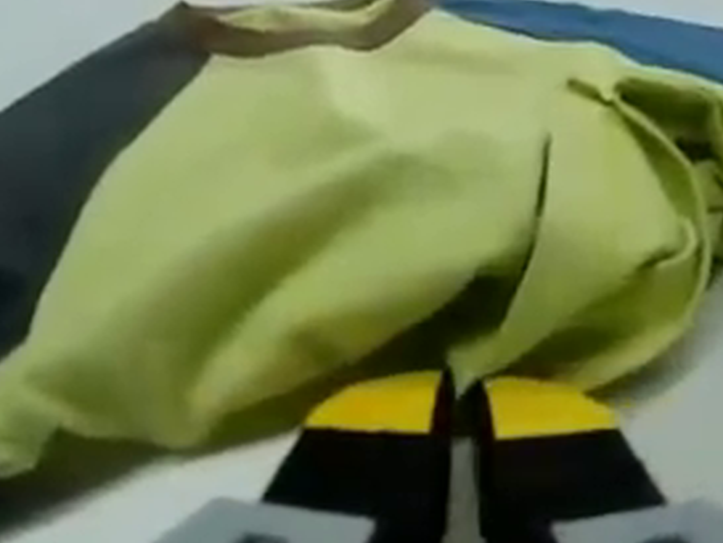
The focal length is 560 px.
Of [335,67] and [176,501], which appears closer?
[176,501]

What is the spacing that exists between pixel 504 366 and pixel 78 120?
171 millimetres

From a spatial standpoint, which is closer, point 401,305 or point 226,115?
point 401,305

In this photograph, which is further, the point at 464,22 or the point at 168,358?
the point at 464,22

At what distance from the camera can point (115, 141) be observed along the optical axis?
0.181 metres

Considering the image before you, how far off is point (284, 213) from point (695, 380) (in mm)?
113

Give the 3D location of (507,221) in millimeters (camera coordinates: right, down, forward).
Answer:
(33, -11, 125)

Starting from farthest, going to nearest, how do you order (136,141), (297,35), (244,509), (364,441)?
(297,35)
(136,141)
(364,441)
(244,509)

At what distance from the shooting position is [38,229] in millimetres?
155

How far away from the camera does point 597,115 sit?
0.156 m

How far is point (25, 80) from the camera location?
208mm

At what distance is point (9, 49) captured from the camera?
226 mm

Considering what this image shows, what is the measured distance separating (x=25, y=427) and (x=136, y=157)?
4.01 inches

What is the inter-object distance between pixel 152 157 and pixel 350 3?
14.4 centimetres

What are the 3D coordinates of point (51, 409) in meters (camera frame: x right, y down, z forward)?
(-0.066, 0.033, 0.104)

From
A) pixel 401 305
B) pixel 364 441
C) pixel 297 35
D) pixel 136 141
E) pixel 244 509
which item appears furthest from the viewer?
pixel 297 35

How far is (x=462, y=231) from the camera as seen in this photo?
0.124 m

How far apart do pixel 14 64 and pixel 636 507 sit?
0.923ft

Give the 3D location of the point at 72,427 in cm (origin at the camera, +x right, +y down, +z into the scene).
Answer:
(-6.3, 3.7, 10.6)

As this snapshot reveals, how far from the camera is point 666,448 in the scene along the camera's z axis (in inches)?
4.59

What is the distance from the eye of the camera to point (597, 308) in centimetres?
12.6

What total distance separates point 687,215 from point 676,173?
0.016 meters

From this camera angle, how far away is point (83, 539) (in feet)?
0.339
